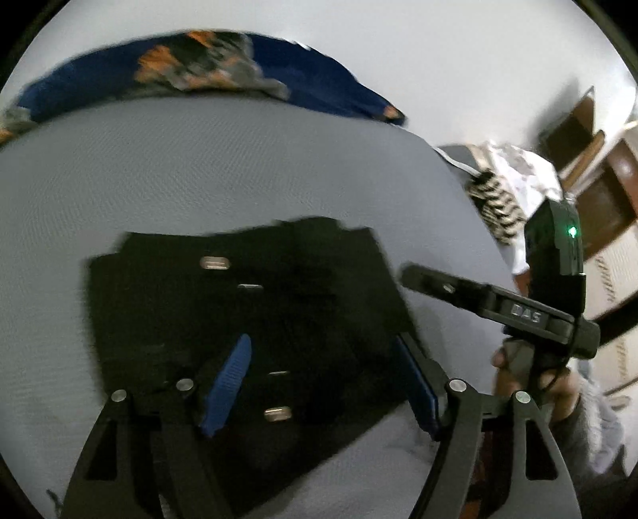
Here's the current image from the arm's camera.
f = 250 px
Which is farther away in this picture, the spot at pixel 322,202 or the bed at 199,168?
the spot at pixel 322,202
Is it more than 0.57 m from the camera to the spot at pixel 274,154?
no
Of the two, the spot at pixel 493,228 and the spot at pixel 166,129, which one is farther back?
the spot at pixel 493,228
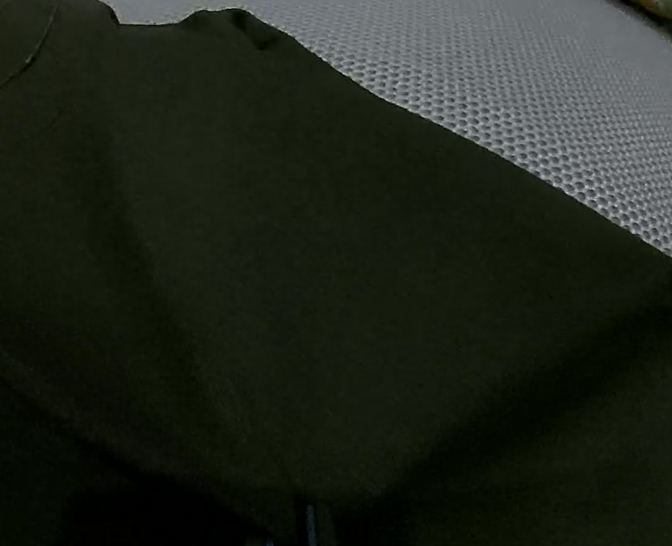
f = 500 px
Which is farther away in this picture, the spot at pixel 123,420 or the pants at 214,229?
the pants at 214,229
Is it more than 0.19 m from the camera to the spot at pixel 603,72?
yes
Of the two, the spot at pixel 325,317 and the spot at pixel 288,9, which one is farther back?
the spot at pixel 288,9
